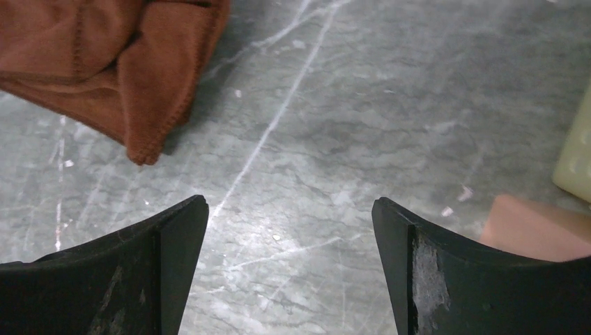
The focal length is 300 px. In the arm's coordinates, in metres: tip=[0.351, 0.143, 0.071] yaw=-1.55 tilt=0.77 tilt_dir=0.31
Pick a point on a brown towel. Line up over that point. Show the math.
Brown towel: at (103, 58)
Where the gripper would land: (317, 181)
Error right in the picture ~ -0.146 m
Error up in the picture ~ 0.084 m
Picture right, in the arm's axes = (cos(yaw), sin(yaw)) = (cos(-1.55), sin(-1.55)) = (0.021, -1.000)
Picture up, in the arm's axes = (-sin(yaw), cos(yaw)) = (1.000, 0.021)
Move = error right * picture right + error up * picture up = -0.146 * (0.021, -1.000) + 0.084 * (1.000, 0.021) = (0.081, 0.148) m
New position = tip + move = (0.351, 0.143) + (0.081, 0.148) = (0.432, 0.291) m
Distance to move = sqrt(0.081**2 + 0.148**2) = 0.169 m
Already lined up (within 0.02 m)? 0.169 >= 0.02, so no
